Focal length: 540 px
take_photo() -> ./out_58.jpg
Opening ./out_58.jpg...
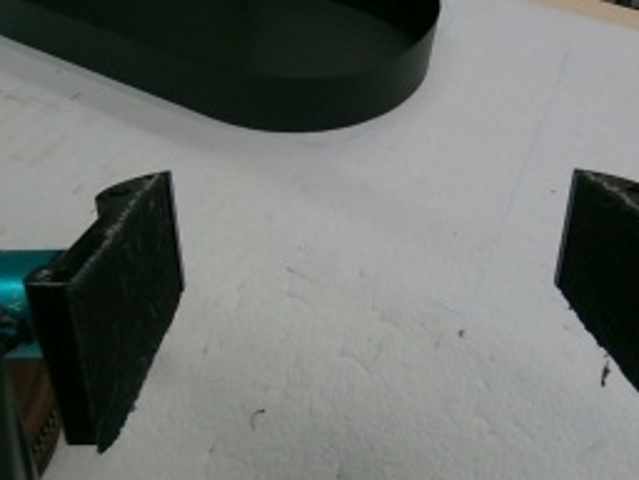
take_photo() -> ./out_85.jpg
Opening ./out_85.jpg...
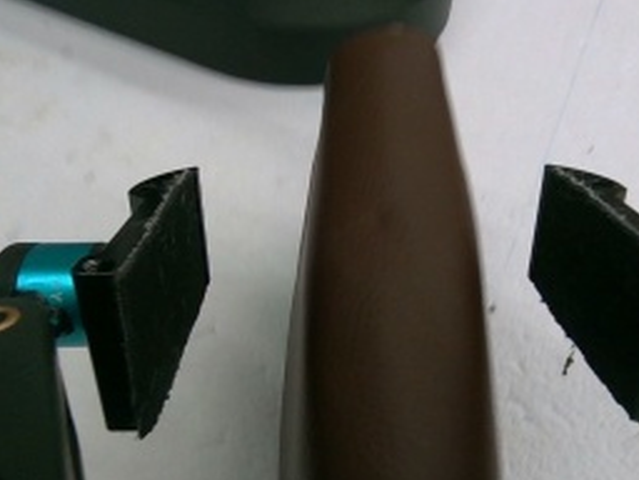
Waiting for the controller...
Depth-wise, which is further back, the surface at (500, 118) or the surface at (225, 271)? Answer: the surface at (500, 118)
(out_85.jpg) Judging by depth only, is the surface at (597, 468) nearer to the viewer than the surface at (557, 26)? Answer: yes
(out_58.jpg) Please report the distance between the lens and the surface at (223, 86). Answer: 9.5 inches
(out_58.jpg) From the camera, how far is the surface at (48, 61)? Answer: 11.2 inches
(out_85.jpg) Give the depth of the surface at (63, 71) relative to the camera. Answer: 9.3 inches
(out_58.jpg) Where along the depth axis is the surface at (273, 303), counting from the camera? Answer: 7.6 inches
